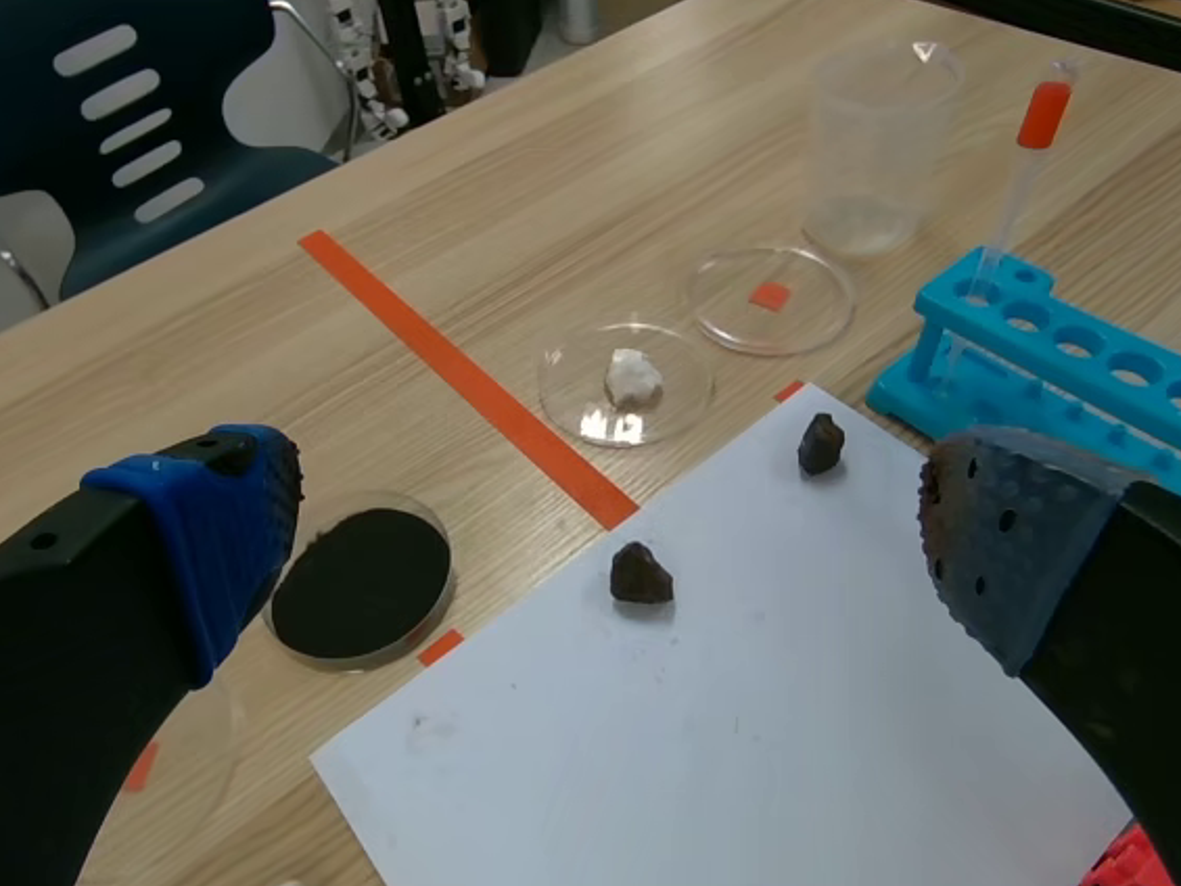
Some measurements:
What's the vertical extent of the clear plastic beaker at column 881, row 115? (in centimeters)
9.6
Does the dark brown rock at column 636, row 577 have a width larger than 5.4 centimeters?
no
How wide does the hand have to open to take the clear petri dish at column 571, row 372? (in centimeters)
9.2
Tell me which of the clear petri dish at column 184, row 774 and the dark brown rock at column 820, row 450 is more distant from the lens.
dark brown rock
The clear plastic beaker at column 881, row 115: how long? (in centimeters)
11.3
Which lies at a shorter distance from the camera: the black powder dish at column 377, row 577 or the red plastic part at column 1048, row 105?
red plastic part
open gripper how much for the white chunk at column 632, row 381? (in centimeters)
2.8
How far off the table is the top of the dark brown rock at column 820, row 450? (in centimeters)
2.2
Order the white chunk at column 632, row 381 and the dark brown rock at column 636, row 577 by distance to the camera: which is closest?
dark brown rock
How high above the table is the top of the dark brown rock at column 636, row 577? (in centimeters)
1.9
